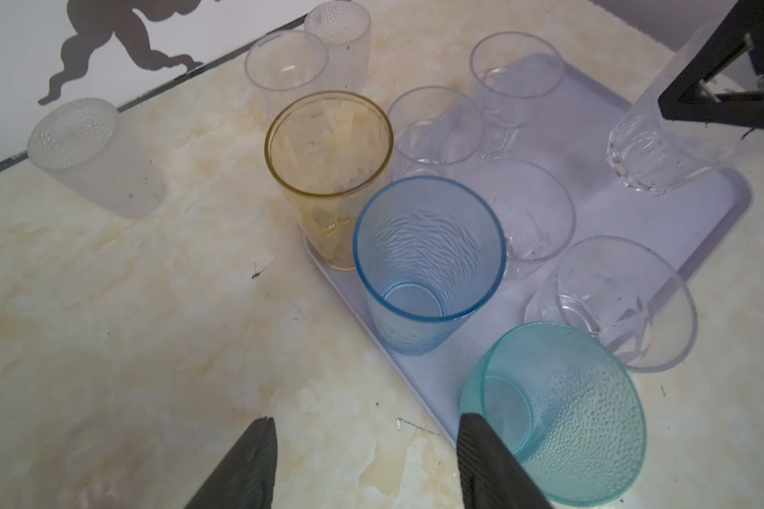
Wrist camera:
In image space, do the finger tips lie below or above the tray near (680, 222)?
below
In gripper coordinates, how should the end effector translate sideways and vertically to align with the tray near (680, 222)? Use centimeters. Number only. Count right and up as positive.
[31, -5]
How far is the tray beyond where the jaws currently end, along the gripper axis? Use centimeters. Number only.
25
